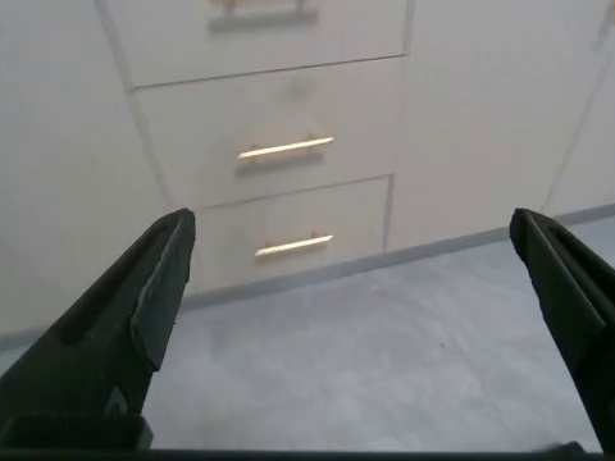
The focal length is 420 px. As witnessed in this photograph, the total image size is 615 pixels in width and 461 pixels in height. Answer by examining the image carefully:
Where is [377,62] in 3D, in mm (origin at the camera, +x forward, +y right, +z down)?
(651, 111, -265)

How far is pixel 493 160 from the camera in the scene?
0.878 meters

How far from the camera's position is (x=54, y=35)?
51.3cm

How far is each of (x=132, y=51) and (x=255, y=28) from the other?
163 mm

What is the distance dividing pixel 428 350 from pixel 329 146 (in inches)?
17.60

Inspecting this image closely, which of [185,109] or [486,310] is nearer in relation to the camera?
[185,109]

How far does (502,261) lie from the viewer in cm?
95.6

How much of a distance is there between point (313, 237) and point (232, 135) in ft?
1.004

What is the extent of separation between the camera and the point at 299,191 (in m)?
0.791

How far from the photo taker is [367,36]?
2.024ft

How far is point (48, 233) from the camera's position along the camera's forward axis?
0.719m

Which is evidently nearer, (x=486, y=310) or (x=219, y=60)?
(x=219, y=60)

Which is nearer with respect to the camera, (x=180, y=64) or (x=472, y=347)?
(x=180, y=64)

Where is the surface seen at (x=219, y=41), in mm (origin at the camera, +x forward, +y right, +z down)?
(569, -118, -256)

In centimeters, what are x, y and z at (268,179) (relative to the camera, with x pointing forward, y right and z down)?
(75.2, -6.8, -9.0)

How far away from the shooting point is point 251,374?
0.815 meters

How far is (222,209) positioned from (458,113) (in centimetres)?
47.0

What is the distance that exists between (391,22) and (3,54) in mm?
511

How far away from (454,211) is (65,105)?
2.571 ft

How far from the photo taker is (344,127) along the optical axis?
2.350 feet

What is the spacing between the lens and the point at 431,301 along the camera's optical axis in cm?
90.0
